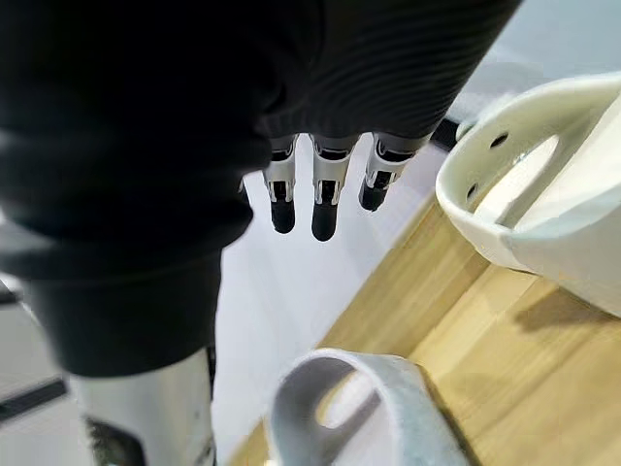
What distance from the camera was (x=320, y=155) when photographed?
0.138 metres

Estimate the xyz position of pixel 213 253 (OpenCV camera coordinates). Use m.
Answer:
(-0.017, 0.002, 0.057)

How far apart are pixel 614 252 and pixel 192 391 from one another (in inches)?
4.83

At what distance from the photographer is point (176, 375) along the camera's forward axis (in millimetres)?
60

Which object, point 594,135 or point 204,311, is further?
point 594,135

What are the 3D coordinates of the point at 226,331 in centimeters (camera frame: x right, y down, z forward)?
(-11.1, 13.0, 43.9)

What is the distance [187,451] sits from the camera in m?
0.071

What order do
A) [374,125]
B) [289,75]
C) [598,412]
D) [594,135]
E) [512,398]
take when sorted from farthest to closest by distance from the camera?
[594,135] → [512,398] → [598,412] → [374,125] → [289,75]

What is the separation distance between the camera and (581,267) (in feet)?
0.293

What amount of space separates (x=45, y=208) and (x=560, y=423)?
6.63 inches

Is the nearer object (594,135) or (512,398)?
(512,398)

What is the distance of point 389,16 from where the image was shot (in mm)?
48

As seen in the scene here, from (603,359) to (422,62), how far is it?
0.128m

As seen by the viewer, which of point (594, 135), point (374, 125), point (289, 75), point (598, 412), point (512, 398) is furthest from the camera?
point (594, 135)

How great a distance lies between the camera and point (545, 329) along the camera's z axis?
0.419 feet

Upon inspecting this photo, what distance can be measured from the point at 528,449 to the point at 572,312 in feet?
0.192

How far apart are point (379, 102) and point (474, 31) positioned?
2.1cm

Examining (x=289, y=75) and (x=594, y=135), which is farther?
(x=594, y=135)

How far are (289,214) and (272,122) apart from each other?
0.362ft

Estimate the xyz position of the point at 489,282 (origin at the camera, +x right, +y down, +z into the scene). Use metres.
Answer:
(0.104, 0.021, 0.162)

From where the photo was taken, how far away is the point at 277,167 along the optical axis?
0.420ft

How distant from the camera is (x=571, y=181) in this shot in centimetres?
12.2

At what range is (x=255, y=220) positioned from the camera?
1.365 feet
